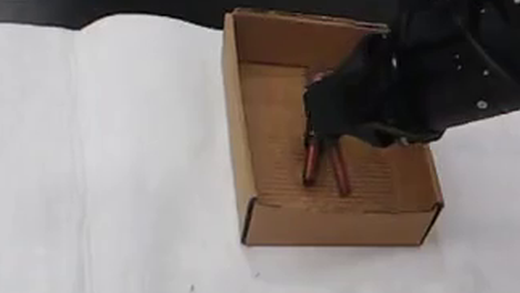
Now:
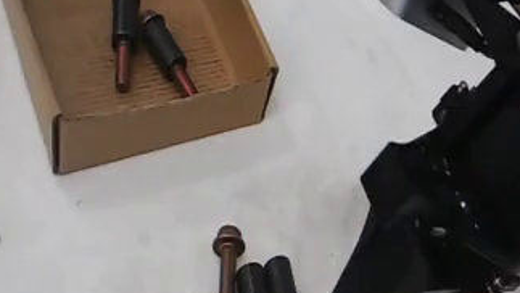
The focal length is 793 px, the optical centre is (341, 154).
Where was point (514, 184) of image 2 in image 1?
moved
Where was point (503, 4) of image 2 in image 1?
moved
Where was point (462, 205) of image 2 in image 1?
moved
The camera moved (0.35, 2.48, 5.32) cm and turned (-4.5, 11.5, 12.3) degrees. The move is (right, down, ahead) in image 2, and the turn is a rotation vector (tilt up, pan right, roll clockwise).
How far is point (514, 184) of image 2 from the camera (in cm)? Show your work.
In image 1: it moved, so can't triangulate
Depth ≈ 30.7 cm
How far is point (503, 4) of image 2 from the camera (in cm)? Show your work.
In image 1: it moved, so can't triangulate
Depth ≈ 30.2 cm
